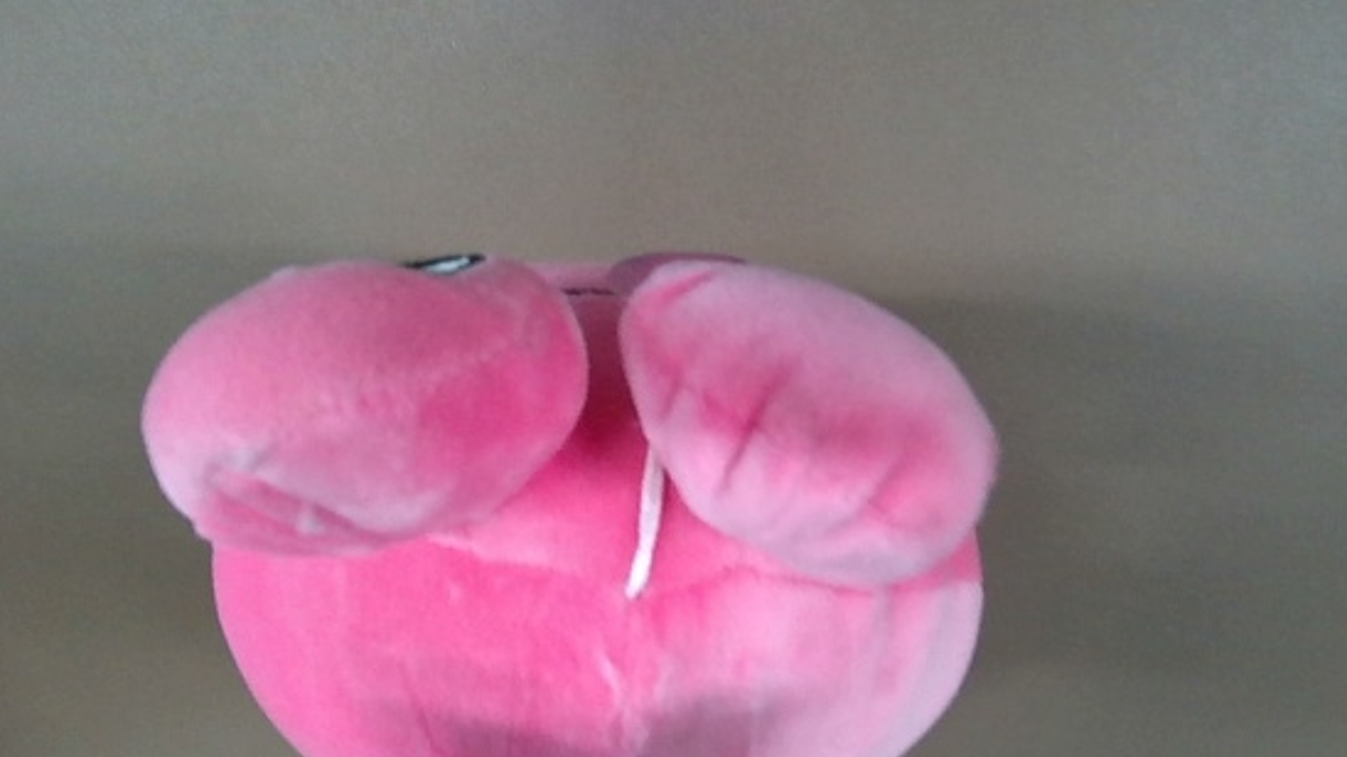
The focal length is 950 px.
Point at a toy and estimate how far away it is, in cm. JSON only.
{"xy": [600, 564], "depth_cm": 15.6}
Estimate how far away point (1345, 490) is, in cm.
29.8
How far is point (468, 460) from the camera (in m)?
0.12
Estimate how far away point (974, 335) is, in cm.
28.4
